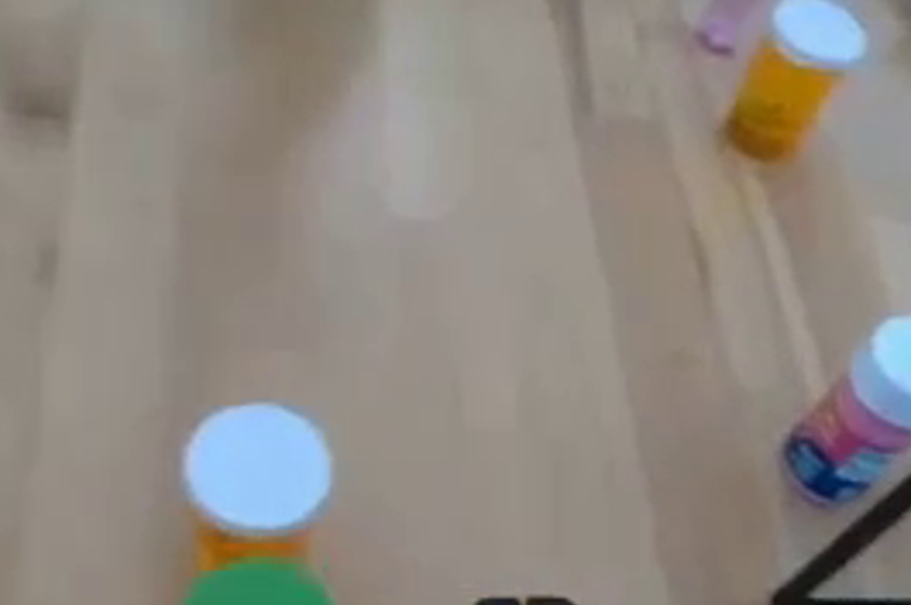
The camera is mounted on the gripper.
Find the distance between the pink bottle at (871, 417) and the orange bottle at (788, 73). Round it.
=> 8 in
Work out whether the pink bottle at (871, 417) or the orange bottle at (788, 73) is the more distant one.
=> The orange bottle
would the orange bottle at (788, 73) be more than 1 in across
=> Yep
